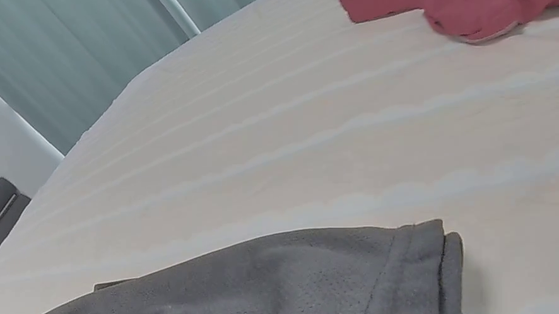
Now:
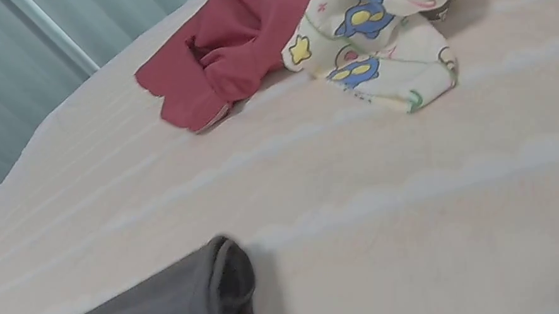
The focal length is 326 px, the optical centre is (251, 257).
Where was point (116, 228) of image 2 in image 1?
[382, 122]
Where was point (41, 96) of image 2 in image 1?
[133, 56]
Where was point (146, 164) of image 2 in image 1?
[395, 68]
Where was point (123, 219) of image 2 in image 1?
[390, 113]
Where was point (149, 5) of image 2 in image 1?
out of view
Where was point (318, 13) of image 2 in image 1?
out of view
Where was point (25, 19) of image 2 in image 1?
out of view
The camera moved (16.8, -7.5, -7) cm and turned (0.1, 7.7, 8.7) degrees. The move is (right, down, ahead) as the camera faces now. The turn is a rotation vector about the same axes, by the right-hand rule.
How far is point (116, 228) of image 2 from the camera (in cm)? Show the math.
In image 1: (382, 122)
Lens distortion: too large to triangulate
Depth ≈ 28.2 cm
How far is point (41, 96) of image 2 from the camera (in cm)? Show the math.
In image 1: (133, 56)
Lens distortion: too large to triangulate
Depth ≈ 151.7 cm
